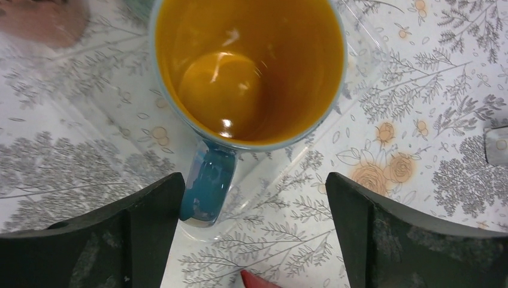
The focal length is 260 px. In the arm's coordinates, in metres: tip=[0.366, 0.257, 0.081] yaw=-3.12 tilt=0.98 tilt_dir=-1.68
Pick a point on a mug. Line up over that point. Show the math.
Mug: pixel (262, 94)
Spot straight below the gripper: (239, 176)
Error right in the image: about 0.011 m
Error up in the image: about 0.061 m
Image right, in the arm's axes = (cos(yaw), sin(yaw)) = (cos(-3.12), sin(-3.12)) = (-1.000, -0.022)
Image up, in the arm's axes = (-sin(yaw), cos(yaw)) = (0.022, -1.000)
Move = error right * image right + error up * image up = 0.011 * (-1.000, -0.022) + 0.061 * (0.022, -1.000) = (-0.010, -0.061) m
Goal = tip + move = (0.366, 0.257) + (-0.010, -0.061) = (0.356, 0.196) m
Length of the move = sqrt((-0.010)^2 + (-0.061)^2) = 0.062 m
Lined up already (within 0.02 m)? 0.062 >= 0.02, so no
